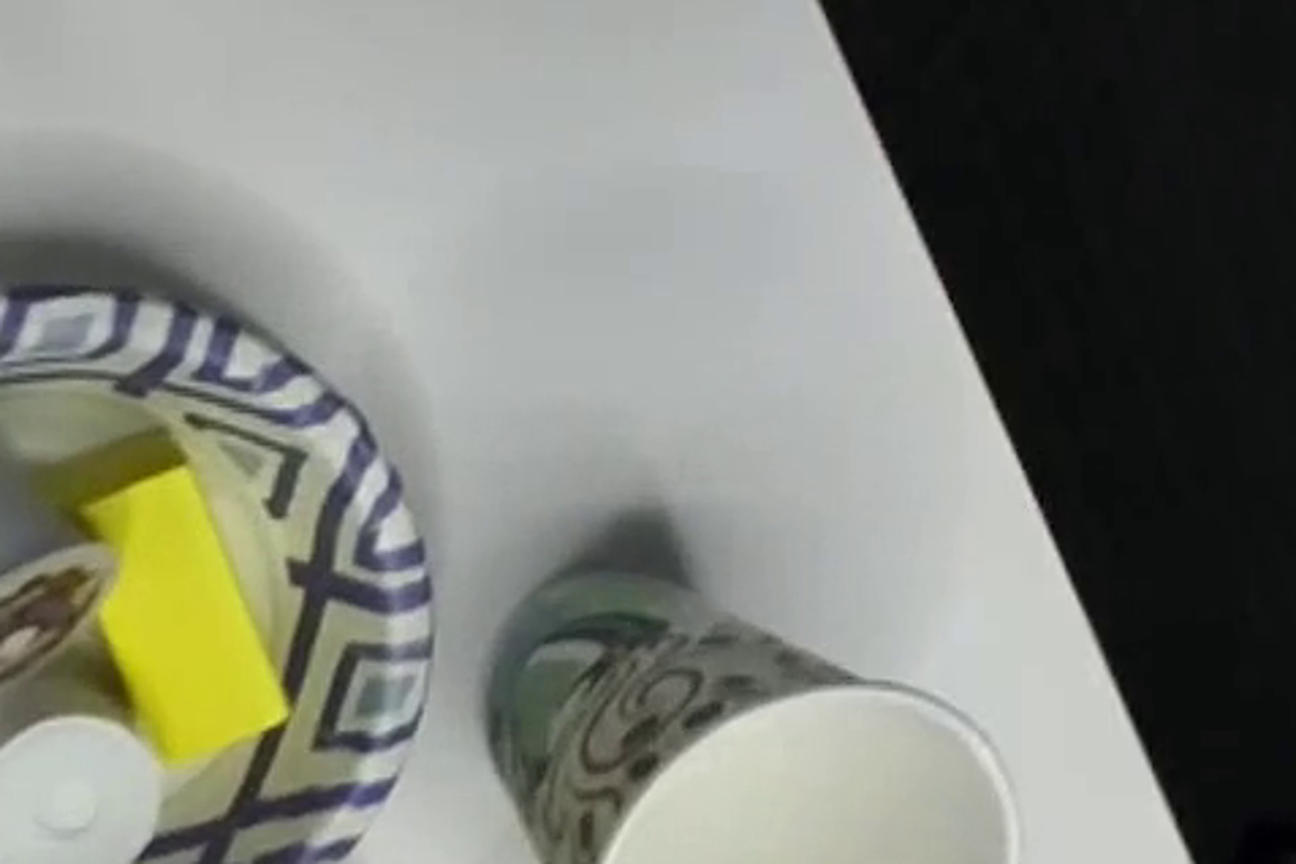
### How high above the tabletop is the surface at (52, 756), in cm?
approx. 4.9 centimetres

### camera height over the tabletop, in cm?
approx. 40.7 centimetres

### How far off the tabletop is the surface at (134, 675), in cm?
approx. 3.2 centimetres

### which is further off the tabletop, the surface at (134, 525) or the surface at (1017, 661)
the surface at (134, 525)

